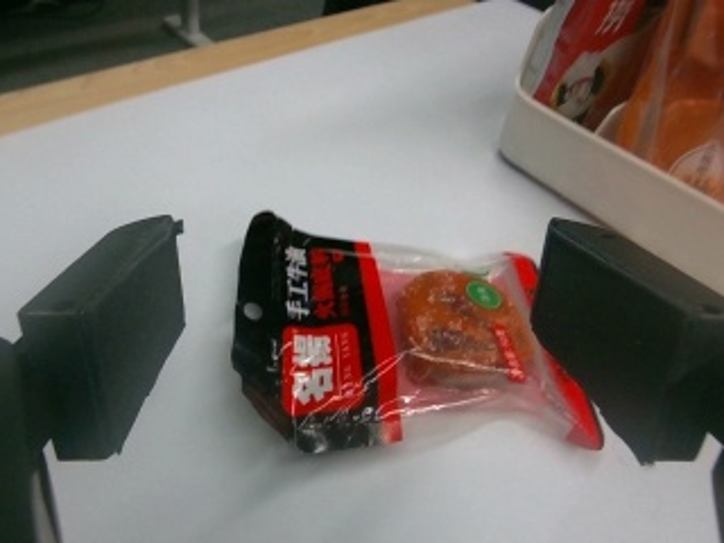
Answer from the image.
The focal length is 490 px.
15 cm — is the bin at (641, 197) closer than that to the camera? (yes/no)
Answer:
No.
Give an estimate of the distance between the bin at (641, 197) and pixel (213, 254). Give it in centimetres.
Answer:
23.8 cm.
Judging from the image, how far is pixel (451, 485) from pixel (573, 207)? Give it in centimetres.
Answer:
21.2 cm.
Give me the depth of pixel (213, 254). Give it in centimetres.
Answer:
24.4 cm.
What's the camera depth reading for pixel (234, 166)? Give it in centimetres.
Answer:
29.4 cm.
